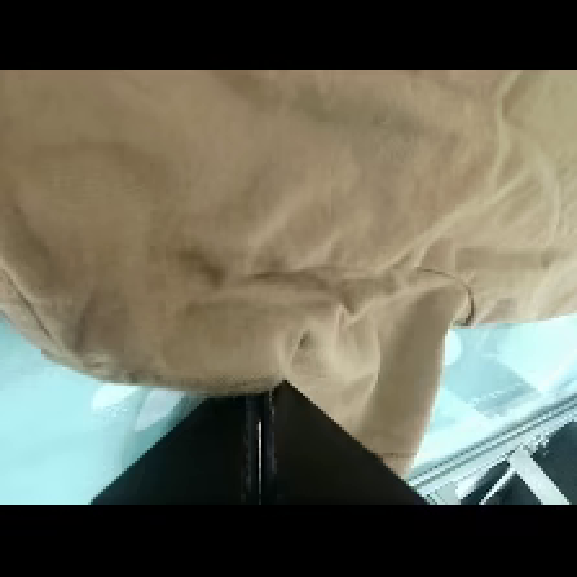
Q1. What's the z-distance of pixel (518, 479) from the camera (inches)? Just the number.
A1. 23.2

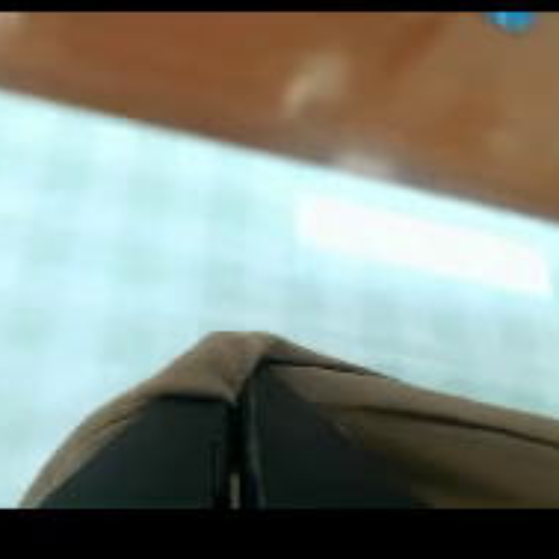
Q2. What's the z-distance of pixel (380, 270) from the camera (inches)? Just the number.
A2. 27.2

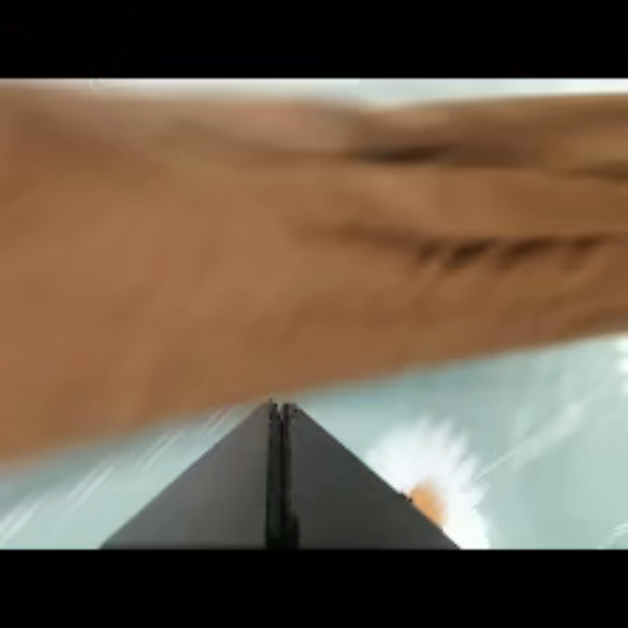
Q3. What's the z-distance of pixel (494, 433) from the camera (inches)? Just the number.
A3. 19.1

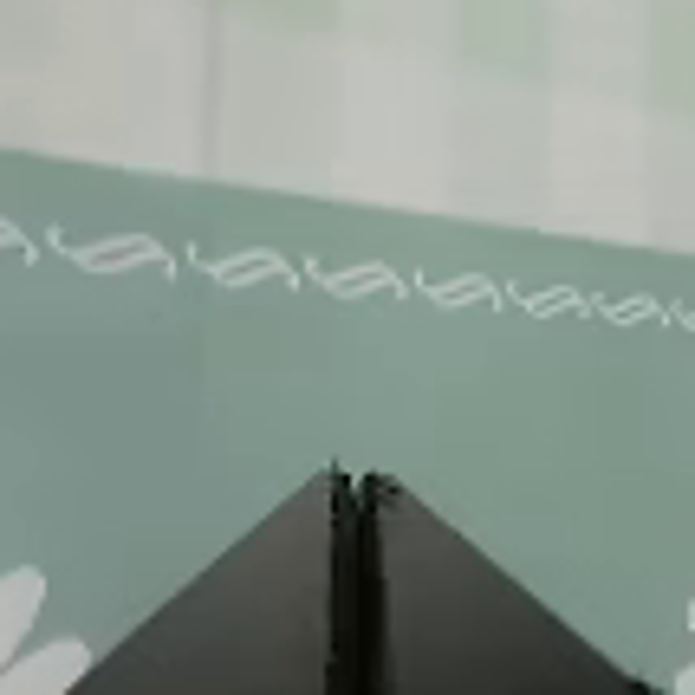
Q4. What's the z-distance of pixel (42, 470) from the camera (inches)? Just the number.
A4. 12.9

